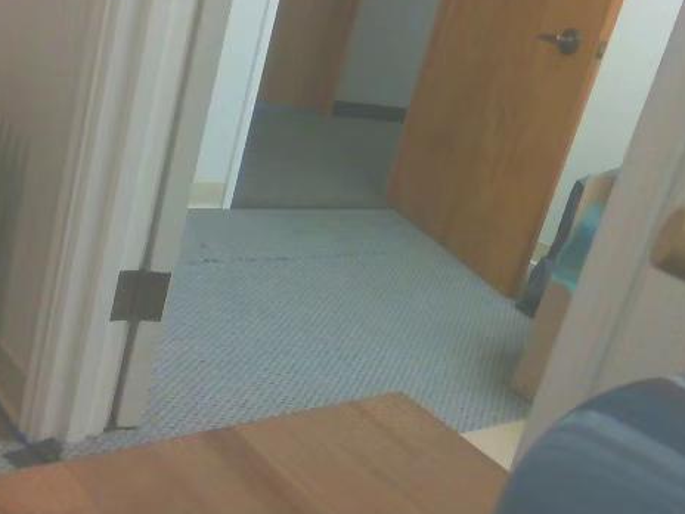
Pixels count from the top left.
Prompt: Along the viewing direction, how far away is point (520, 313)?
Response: About 3.17 meters

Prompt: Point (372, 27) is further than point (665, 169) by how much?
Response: About 4.18 meters

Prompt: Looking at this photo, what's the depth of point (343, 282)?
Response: About 2.99 meters

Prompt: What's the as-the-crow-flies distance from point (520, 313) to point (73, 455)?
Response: About 1.83 meters

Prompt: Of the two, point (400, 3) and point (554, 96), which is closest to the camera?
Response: Point (554, 96)

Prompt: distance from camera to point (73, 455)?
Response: About 1.74 meters

